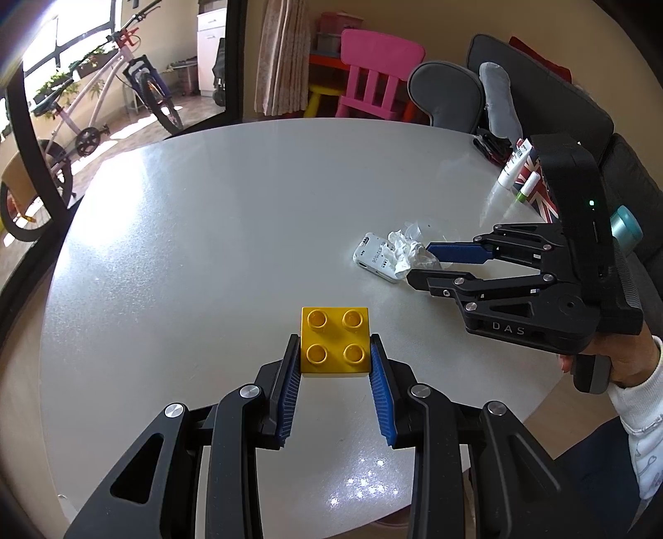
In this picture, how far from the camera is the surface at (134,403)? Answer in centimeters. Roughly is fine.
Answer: I'd estimate 13 cm.
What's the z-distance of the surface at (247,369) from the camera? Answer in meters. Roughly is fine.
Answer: 0.16 m from the camera.
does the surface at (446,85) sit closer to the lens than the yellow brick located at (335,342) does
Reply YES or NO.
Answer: NO
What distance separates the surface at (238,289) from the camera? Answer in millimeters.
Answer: About 195 mm from the camera.
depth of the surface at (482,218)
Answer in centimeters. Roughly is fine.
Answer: Close to 31 cm.
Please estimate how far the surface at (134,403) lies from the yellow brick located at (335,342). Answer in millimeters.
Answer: It comes to 162 mm.
